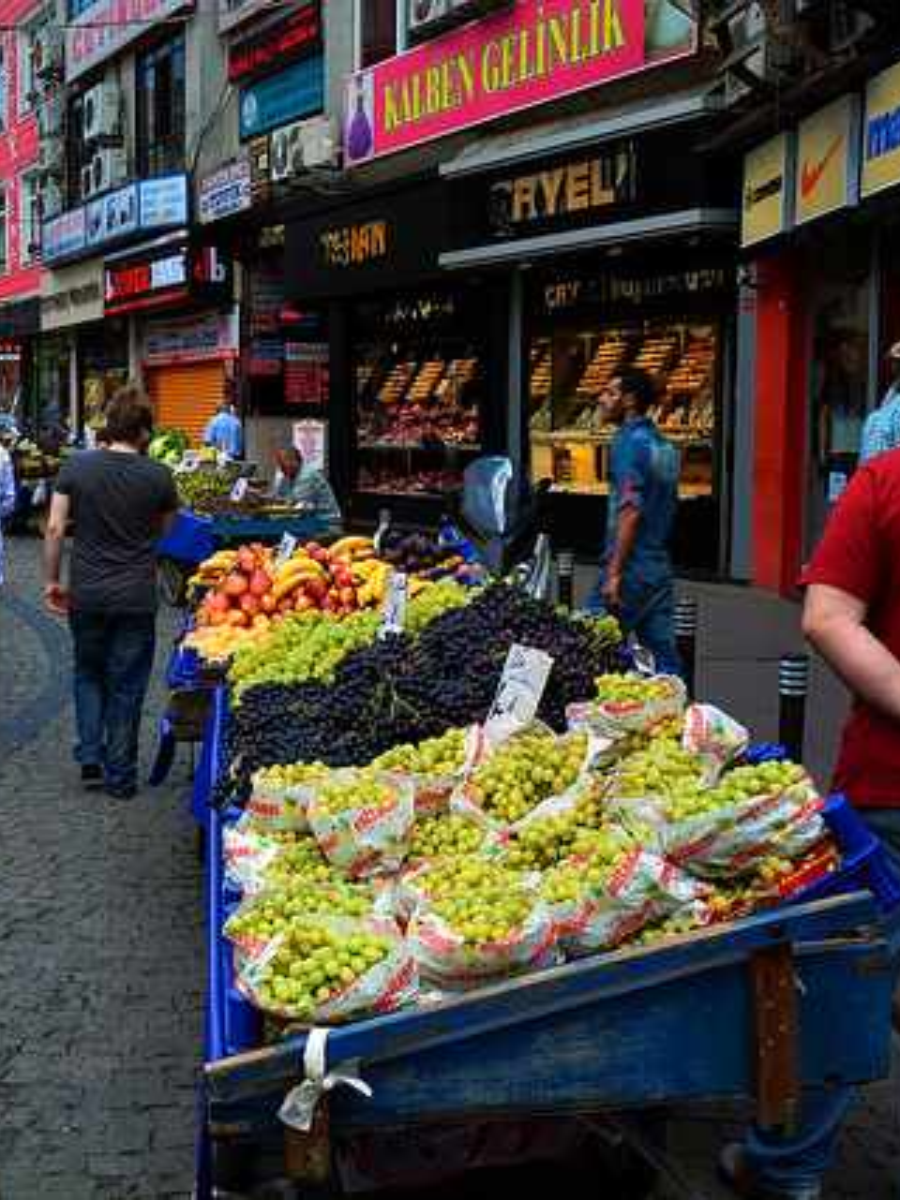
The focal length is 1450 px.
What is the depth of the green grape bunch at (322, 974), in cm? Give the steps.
Edge pixels: (257, 1003), (366, 923)
Real span ≈ 27.1 cm
Span in the image = √((366 - 257)² + (1003 - 923)²) = 135 px
Distance = focal length × real span / span in the image = 1450 × 27.1 / 135 = 291.1 cm
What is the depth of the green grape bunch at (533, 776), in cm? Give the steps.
Edge pixels: (478, 805), (585, 736)
Real span ≈ 34.3 cm
Span in the image = √((585 - 478)² + (805 - 736)²) = 127 px
Distance = focal length × real span / span in the image = 1450 × 34.3 / 127 = 391.6 cm
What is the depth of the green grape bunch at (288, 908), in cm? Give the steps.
Edge pixels: (223, 929), (378, 894)
Real span ≈ 35.0 cm
Span in the image = √((378 - 223)² + (929 - 894)²) = 159 px
Distance = focal length × real span / span in the image = 1450 × 35.0 / 159 = 319.2 cm
